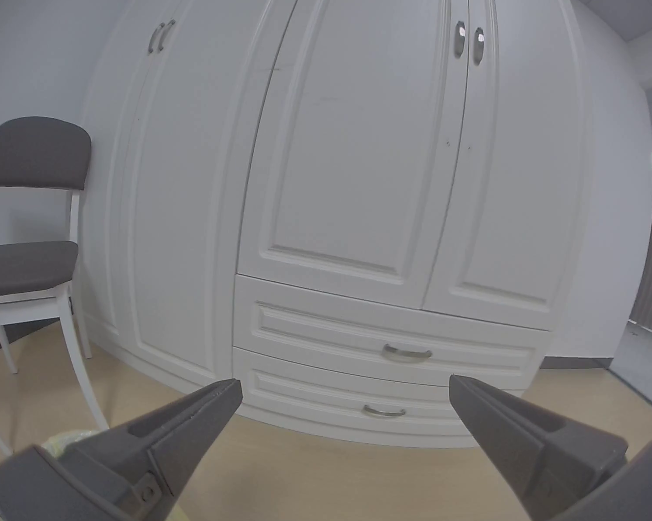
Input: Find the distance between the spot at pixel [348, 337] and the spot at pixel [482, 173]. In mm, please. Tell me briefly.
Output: Looks like 438 millimetres.
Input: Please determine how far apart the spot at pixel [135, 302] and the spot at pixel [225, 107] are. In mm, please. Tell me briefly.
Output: 567 millimetres
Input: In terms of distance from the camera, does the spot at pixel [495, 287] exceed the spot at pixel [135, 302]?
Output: no
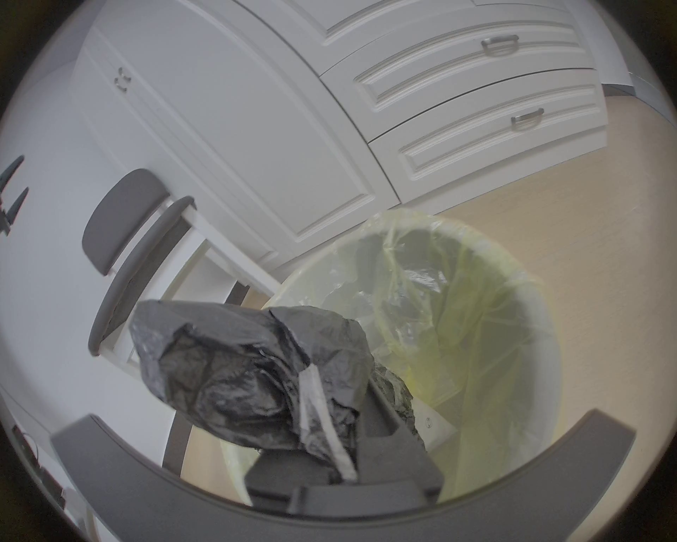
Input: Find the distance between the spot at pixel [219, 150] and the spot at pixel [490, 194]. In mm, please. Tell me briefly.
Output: Looks like 754 millimetres.
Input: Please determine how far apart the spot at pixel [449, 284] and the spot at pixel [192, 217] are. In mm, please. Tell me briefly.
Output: 412 millimetres
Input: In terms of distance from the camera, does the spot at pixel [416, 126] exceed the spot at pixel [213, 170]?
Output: no
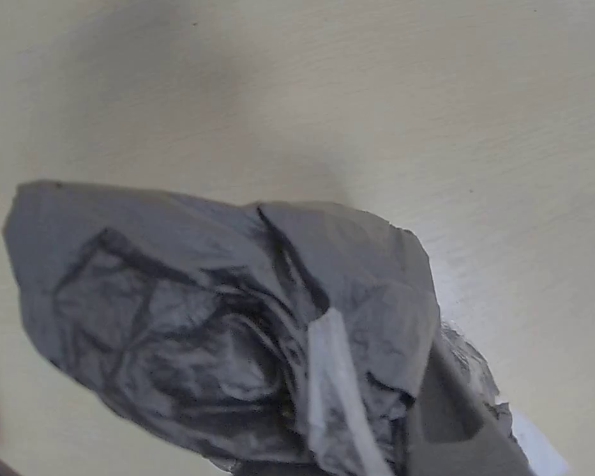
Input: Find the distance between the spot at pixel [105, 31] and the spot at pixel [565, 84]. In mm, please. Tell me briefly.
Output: Looks like 289 millimetres.
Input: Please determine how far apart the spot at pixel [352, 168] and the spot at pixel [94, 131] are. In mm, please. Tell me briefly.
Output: 148 millimetres
